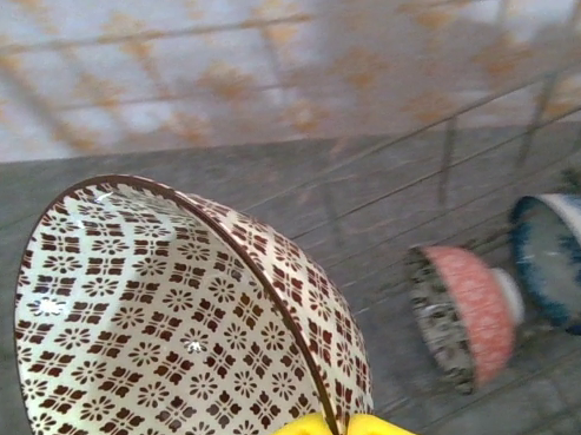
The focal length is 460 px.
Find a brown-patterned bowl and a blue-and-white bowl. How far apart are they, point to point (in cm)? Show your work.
Brown-patterned bowl: at (180, 330), depth ≈ 15.9 cm
Blue-and-white bowl: at (579, 279), depth ≈ 39.3 cm
Gap across the image ≈ 25.7 cm
Depth gap = 39.3 - 15.9 = 23.4 cm
Distance = √(gap across the image² + depth gap²) = √(25.7² + 23.4²) = 34.8 cm
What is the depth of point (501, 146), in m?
0.528
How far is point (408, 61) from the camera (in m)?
0.462
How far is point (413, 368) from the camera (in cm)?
43.6
